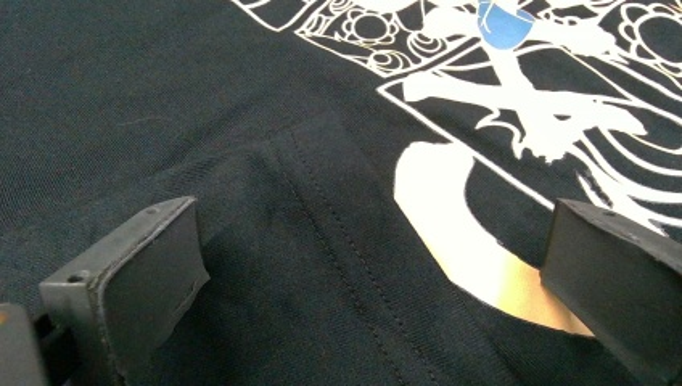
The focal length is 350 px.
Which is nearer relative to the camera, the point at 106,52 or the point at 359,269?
the point at 359,269

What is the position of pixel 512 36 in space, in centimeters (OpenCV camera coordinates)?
(6.8, -6.2, 13.8)

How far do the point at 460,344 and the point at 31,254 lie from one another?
0.108 metres

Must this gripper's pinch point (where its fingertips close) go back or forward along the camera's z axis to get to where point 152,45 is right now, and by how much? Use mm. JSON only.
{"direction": "forward", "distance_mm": 23}

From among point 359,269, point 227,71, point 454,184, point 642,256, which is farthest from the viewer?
point 227,71

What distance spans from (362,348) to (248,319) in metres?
0.027

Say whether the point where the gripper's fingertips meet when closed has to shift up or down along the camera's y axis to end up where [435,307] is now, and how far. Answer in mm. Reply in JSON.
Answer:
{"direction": "down", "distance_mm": 20}

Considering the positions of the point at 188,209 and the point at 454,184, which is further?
the point at 454,184

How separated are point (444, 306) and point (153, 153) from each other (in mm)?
91

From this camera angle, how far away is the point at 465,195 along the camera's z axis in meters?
0.107

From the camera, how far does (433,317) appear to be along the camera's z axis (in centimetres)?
8.1

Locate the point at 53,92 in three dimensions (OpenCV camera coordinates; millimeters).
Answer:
(-96, -34, 116)

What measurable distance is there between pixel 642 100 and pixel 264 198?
0.442 ft

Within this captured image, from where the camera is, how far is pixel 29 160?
0.332ft

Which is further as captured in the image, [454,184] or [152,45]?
[152,45]

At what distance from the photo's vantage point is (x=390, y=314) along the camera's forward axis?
8.1cm

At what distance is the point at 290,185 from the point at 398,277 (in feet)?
0.121

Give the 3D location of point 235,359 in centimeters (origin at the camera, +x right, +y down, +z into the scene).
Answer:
(-2.4, 3.7, 7.8)

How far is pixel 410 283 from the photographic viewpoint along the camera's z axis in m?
0.084

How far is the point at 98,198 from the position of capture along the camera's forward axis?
0.096m

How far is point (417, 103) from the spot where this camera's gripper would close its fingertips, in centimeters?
4.3

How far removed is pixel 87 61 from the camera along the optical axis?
13.3 cm

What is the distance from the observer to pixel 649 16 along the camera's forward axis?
0.142 meters

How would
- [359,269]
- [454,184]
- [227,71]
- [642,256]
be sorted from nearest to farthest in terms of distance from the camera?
1. [642,256]
2. [359,269]
3. [454,184]
4. [227,71]

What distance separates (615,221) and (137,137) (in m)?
0.125

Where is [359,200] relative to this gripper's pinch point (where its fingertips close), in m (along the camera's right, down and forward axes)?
(-0.005, -0.006, -0.020)

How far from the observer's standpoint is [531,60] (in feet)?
0.432
